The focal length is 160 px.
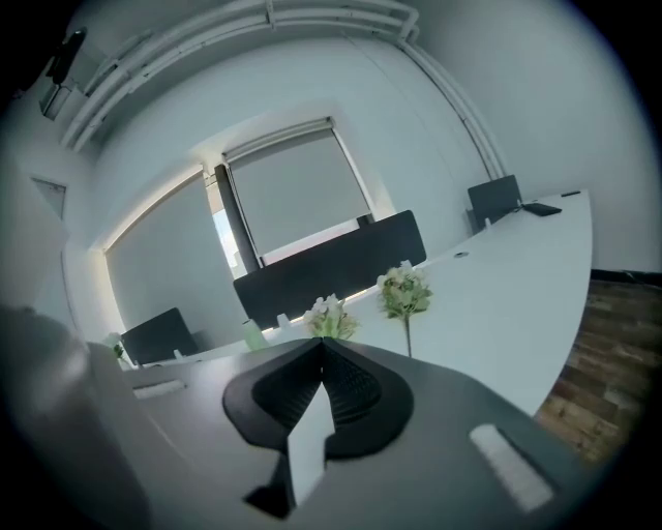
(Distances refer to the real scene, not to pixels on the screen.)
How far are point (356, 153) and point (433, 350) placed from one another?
91.7cm

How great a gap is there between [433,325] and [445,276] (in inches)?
9.72

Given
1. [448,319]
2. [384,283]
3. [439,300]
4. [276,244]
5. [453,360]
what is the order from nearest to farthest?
[453,360]
[448,319]
[439,300]
[384,283]
[276,244]

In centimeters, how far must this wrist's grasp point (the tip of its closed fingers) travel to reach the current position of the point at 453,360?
23.0

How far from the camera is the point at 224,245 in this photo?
76.1 cm

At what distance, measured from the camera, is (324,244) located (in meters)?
0.570

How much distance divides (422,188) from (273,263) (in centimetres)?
80.7

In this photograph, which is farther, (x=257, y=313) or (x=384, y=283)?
(x=257, y=313)

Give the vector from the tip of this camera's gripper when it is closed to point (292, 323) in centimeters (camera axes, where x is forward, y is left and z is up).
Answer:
(47.3, 13.1, -18.8)

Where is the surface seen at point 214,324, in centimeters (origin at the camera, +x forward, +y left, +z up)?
(73.0, 63.5, -35.2)

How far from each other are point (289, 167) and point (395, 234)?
686 mm

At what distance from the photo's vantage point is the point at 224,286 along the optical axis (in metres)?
0.735

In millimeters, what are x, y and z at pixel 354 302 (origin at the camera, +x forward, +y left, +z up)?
(570, -101, -153)

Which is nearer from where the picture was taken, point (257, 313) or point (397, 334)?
point (397, 334)

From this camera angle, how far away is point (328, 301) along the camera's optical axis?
408 mm

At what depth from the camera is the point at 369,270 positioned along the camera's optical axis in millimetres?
593

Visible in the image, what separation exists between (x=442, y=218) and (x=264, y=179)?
1.007 meters

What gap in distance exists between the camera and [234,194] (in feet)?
2.559

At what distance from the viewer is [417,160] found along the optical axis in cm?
68.9

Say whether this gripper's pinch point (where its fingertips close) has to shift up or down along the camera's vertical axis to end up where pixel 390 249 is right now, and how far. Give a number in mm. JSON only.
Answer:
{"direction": "up", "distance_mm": 101}

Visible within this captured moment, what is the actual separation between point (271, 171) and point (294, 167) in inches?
5.20

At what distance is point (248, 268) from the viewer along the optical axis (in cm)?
83.9

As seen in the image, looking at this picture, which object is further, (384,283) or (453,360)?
(384,283)

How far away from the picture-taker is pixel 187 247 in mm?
701

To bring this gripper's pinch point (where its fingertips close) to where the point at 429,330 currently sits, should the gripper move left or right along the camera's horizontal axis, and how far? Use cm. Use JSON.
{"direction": "right", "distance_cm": 21.0}

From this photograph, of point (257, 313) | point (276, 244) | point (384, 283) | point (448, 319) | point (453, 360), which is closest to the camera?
point (453, 360)

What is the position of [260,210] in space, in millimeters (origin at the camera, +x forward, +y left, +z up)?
(791, 368, 281)
